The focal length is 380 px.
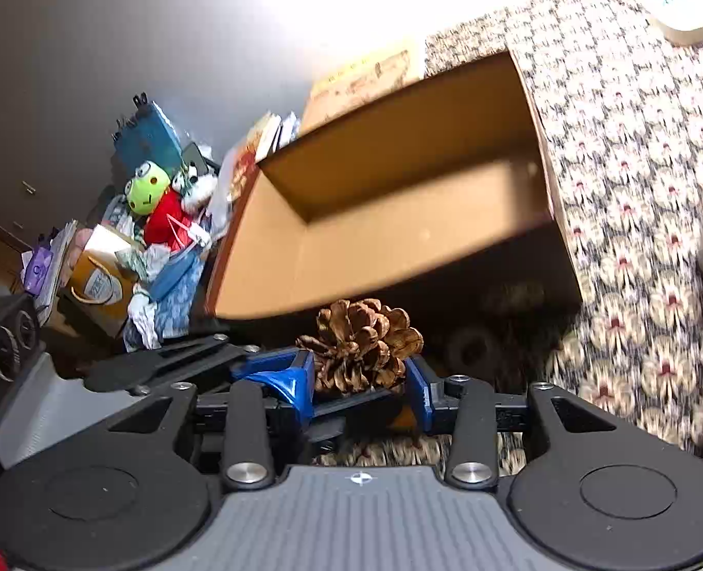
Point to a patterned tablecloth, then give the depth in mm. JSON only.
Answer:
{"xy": [634, 148], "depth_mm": 258}

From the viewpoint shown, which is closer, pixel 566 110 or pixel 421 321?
pixel 421 321

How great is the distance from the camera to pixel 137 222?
2.883ft

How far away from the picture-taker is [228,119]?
32.18 inches

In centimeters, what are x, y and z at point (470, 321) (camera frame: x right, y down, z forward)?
(8.7, 2.7, 27.2)

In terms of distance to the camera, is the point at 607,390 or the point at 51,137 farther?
the point at 51,137

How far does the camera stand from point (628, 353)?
208 millimetres

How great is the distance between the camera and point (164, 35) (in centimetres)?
62.0

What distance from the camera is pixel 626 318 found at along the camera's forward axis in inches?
8.62

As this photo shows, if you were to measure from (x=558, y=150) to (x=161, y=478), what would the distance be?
38.3 centimetres

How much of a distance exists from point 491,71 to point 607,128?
12.8cm

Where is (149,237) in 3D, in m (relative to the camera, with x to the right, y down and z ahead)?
(-0.458, -0.103, 0.779)

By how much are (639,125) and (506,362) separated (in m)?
0.26

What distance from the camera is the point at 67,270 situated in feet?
2.40

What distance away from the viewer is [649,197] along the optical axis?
0.774 feet

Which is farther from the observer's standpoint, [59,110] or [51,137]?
[51,137]

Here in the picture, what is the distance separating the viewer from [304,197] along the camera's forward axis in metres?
0.48

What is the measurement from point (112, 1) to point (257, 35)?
370mm
